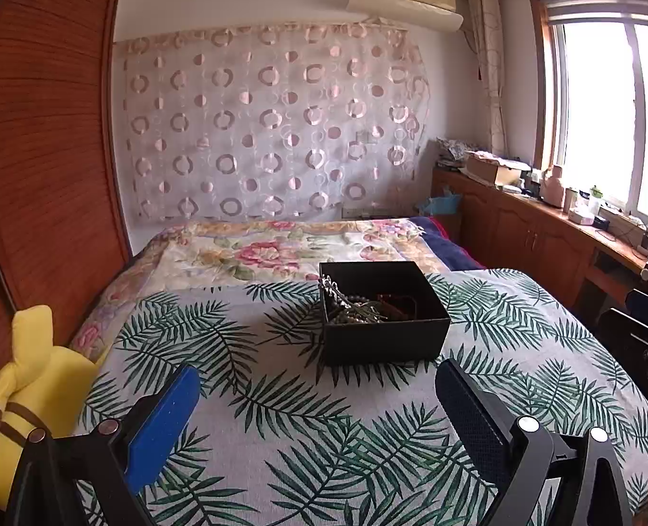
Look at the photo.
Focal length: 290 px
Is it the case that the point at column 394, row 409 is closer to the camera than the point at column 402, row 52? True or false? True.
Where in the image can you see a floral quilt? column 280, row 252
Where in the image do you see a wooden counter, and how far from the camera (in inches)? column 557, row 238, 44 inches
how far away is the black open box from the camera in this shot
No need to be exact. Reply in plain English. The black open box sits about 11 inches away.
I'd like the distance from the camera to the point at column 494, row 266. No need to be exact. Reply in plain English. Close to 63 inches.
